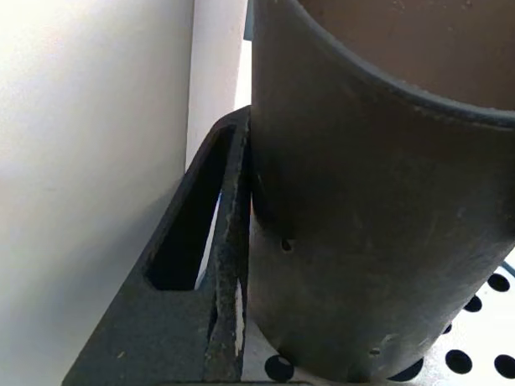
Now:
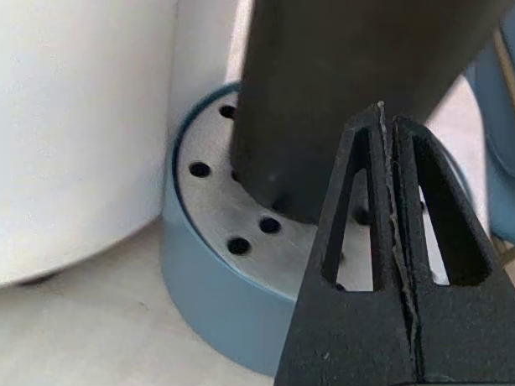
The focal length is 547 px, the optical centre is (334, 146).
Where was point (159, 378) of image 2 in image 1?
out of view
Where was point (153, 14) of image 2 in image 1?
[134, 220]
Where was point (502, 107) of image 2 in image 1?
hidden
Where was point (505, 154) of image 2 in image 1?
hidden
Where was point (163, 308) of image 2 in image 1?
out of view
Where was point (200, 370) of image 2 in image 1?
out of view
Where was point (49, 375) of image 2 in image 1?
out of view
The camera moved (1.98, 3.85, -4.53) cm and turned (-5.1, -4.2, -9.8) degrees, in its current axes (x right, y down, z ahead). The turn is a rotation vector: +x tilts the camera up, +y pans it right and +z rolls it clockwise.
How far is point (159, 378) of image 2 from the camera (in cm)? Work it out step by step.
Match in image 1: out of view, so can't triangulate
Depth by eye ≈ 20.0 cm
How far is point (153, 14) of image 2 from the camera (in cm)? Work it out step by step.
Match in image 1: (134, 220)
Lens distortion: small
Corrected for the turn = (134, 220) rotated by (5.1, 4.2, 9.8) degrees = (174, 139)
Shift in y = 139 − 14 = 125 px
Pixels from centre = 139 − 146 = -7 px
Depth = (focal length × move down − pixels from centre × move ahead) ÷ shift = (547 × 3.85 − (-7) × (-4.53)) ÷ 125 = (2105.95 − 31.71) ÷ 125 = 2074.24 ÷ 125 = 16.6 cm
